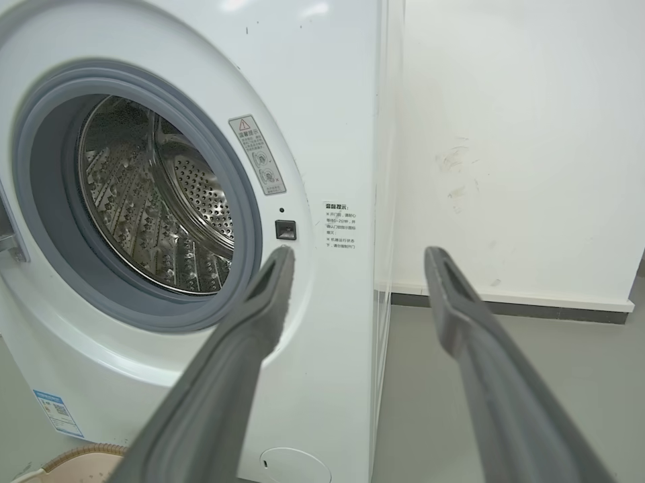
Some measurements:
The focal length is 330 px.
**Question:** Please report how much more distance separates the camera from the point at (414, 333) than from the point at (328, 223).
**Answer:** around 58.4 cm

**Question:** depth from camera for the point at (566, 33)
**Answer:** around 65.8 cm

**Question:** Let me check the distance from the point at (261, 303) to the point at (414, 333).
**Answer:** around 90.6 cm

